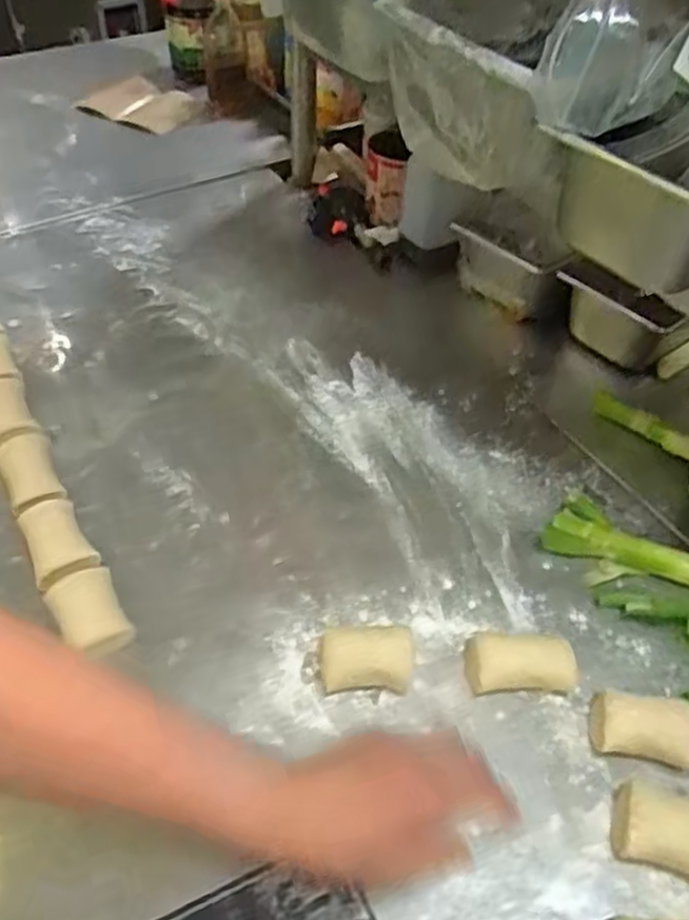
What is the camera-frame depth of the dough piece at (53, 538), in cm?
68.8
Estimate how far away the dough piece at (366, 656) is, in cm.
62.7
